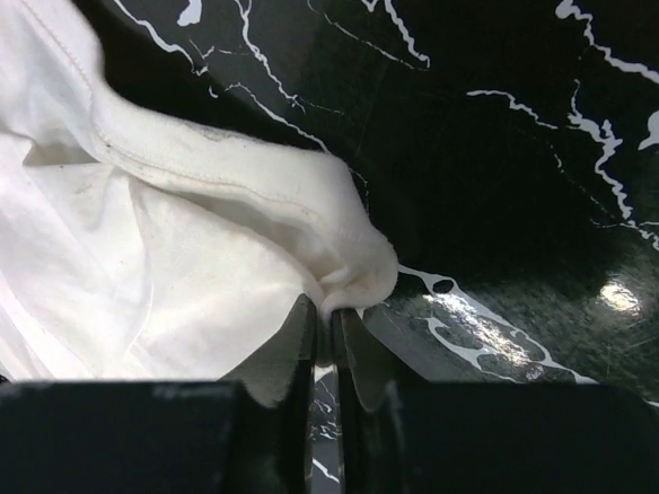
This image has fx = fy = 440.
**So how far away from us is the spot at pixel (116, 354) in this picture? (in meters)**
~0.260 m

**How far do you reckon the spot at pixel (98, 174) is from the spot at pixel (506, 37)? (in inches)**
~6.1 in

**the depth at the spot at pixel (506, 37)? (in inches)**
~3.4 in

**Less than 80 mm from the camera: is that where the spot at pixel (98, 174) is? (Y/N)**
N

